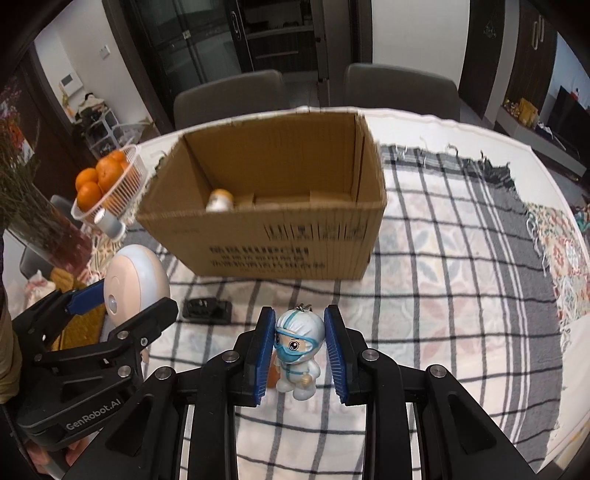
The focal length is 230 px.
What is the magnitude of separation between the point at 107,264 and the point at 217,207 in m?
0.307

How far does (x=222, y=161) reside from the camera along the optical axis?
0.968 feet

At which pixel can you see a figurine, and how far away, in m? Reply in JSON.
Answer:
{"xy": [297, 349], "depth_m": 0.094}

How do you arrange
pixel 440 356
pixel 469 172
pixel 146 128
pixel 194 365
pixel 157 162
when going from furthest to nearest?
pixel 146 128 > pixel 157 162 > pixel 469 172 > pixel 194 365 > pixel 440 356

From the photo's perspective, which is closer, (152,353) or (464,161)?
(152,353)

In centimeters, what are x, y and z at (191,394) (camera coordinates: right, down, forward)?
(-3.6, 4.7, 6.0)

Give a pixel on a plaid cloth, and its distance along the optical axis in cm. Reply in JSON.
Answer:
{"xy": [461, 266], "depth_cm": 27.1}

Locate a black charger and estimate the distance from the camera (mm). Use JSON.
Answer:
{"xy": [208, 311], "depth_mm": 255}

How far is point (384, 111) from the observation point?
1.583 ft

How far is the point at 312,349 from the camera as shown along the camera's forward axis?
0.097 m

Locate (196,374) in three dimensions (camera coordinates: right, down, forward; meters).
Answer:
(-0.037, 0.043, 0.067)

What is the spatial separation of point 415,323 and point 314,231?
181mm

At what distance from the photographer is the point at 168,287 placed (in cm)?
14.0

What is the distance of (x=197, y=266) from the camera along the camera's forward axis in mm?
275

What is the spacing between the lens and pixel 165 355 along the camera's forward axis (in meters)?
0.262

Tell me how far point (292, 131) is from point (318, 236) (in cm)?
15.0

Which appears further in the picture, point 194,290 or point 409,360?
point 194,290

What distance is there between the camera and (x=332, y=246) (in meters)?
0.203

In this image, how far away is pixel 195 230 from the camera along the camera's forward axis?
19.4 cm

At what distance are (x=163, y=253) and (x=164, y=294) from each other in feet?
0.861
